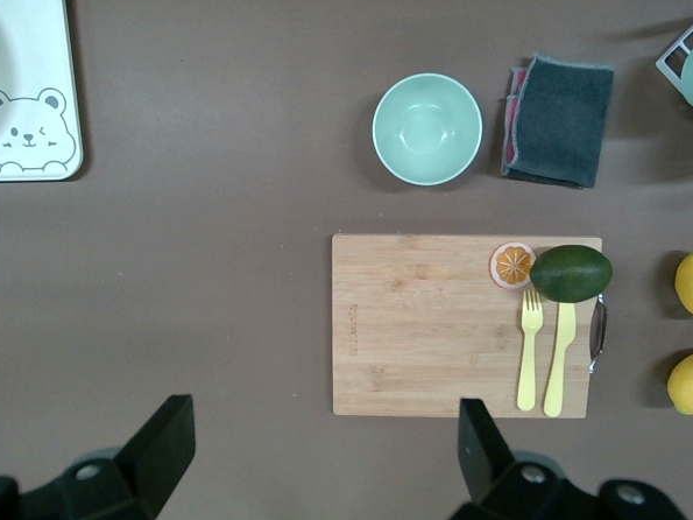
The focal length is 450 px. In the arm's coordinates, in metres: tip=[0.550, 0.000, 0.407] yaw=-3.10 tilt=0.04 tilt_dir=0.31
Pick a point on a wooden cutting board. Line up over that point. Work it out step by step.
Wooden cutting board: pixel (429, 336)
Spot straight below the gripper: (362, 251)
Gap right in the picture ≈ 0.084 m
Gap up in the picture ≈ -0.110 m
Picture right, in the arm's axes = (cos(yaw), sin(yaw)) = (cos(-3.10), sin(-3.10)) = (-0.999, -0.042)
Picture up, in the arm's axes = (-sin(yaw), cos(yaw)) = (0.042, -0.999)
Move = gap right · picture right + gap up · picture up = 0.084 · (-0.999, -0.042) + (-0.110) · (0.042, -0.999) = (-0.089, 0.106) m
New position = tip + move = (0.550, 0.000) + (-0.089, 0.106) = (0.461, 0.106) m
Distance to move = √((-0.089)² + 0.106²) = 0.138 m
Lined up to begin with (within 0.02 m)? 0.138 ≥ 0.02, so no
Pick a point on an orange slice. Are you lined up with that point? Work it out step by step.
Orange slice: pixel (511, 260)
Spot straight below the gripper: (362, 251)
Gap right in the picture ≈ 0.182 m
Gap up in the picture ≈ -0.012 m
Picture right, in the arm's axes = (cos(yaw), sin(yaw)) = (cos(-3.10), sin(-3.10)) = (-0.999, -0.042)
Picture up, in the arm's axes = (-sin(yaw), cos(yaw)) = (0.042, -0.999)
Move = gap right · picture right + gap up · picture up = 0.182 · (-0.999, -0.042) + (-0.012) · (0.042, -0.999) = (-0.182, 0.004) m
New position = tip + move = (0.550, 0.000) + (-0.182, 0.004) = (0.368, 0.004) m
Distance to move = √((-0.182)² + 0.004²) = 0.182 m
Lined up (within 0.02 m)? 0.182 ≥ 0.02, so no
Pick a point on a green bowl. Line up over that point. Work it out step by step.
Green bowl: pixel (429, 117)
Spot straight below the gripper: (362, 251)
Gap right in the picture ≈ 0.081 m
Gap up in the picture ≈ 0.160 m
Picture right, in the arm's axes = (cos(yaw), sin(yaw)) = (cos(-3.10), sin(-3.10)) = (-0.999, -0.042)
Picture up, in the arm's axes = (-sin(yaw), cos(yaw)) = (0.042, -0.999)
Move = gap right · picture right + gap up · picture up = 0.081 · (-0.999, -0.042) + 0.160 · (0.042, -0.999) = (-0.074, -0.163) m
New position = tip + move = (0.550, 0.000) + (-0.074, -0.163) = (0.476, -0.163) m
Distance to move = √((-0.074)² + (-0.163)²) = 0.179 m
Lined up to begin with (within 0.02 m)? 0.179 ≥ 0.02, so no
